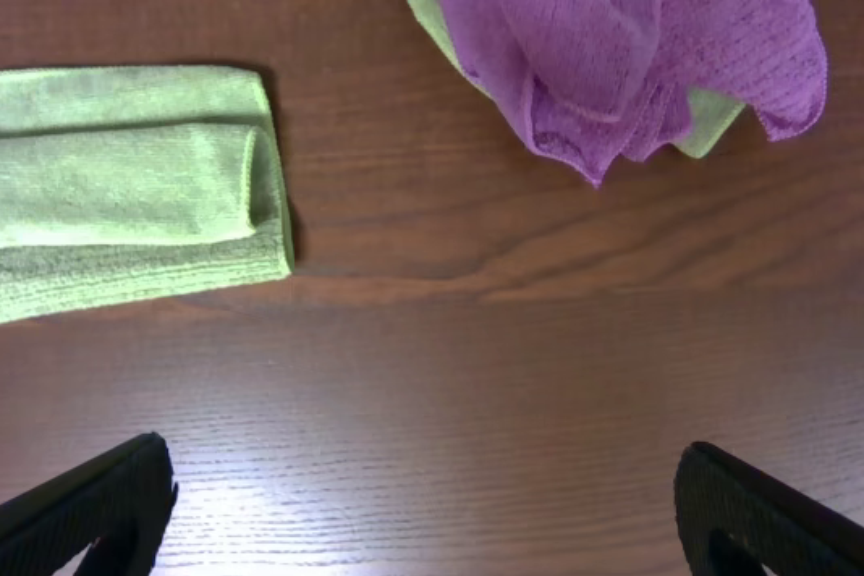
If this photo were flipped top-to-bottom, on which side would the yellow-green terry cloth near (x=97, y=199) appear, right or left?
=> Left.
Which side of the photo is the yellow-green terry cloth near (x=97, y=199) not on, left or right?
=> Right.
